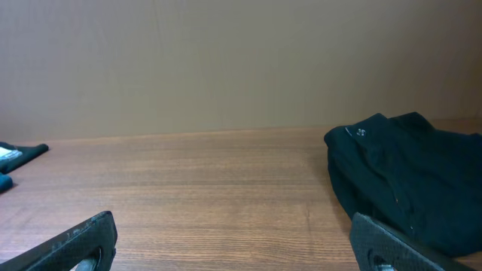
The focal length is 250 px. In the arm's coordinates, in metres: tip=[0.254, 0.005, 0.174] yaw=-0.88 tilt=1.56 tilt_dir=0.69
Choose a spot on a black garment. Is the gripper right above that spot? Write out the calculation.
Black garment: at (405, 165)
Where the gripper would land: below the picture
Gap right in the picture ≈ 0.222 m
Gap up in the picture ≈ 0.220 m
Picture right, in the arm's axes = (cos(yaw), sin(yaw)) = (cos(-0.88), sin(-0.88)) = (0.637, -0.771)
Picture up, in the arm's axes = (-sin(yaw), cos(yaw)) = (0.771, 0.637)
Move = gap right × picture right + gap up × picture up = 0.222 × (0.637, -0.771) + 0.220 × (0.771, 0.637) = (0.311, -0.031) m
Goal = tip + move = (0.254, 0.005) + (0.311, -0.031) = (0.565, -0.026) m
Length of the move = √(0.311² + (-0.031)²) = 0.313 m
Lined up (within 0.02 m)? 0.313 ≥ 0.02, so no
